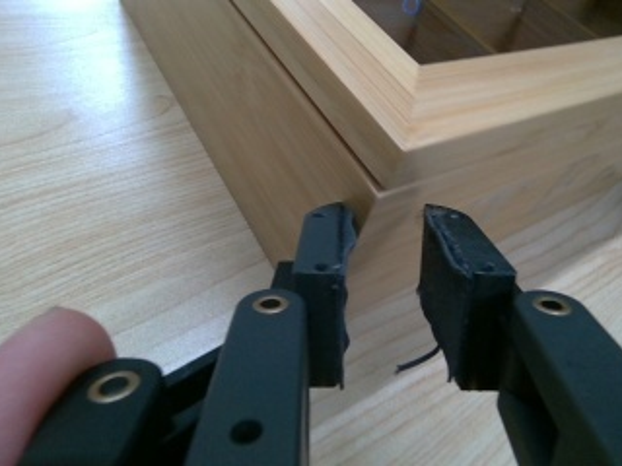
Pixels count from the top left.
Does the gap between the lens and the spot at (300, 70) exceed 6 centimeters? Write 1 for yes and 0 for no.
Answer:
1
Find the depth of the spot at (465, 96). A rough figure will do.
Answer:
9 centimeters.
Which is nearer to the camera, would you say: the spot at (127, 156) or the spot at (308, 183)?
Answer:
The spot at (308, 183).
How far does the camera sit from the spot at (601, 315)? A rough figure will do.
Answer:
18 centimeters.
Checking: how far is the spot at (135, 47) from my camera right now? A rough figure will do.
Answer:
23 centimeters.
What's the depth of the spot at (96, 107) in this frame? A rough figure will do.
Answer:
20 centimeters.
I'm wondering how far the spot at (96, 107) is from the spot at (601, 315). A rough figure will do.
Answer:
25 centimeters.
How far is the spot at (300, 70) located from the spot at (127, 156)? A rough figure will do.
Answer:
11 centimeters.
